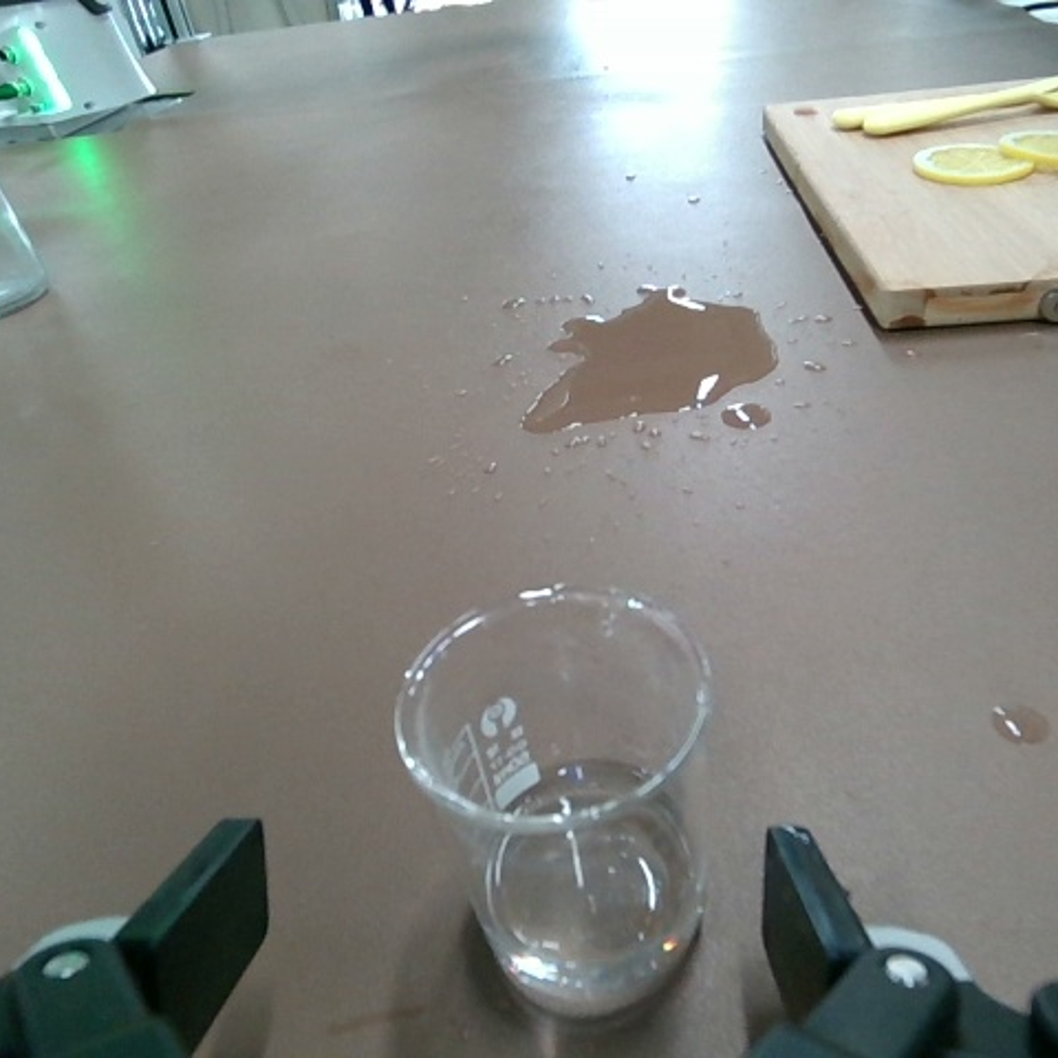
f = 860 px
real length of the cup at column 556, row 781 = 8 cm.
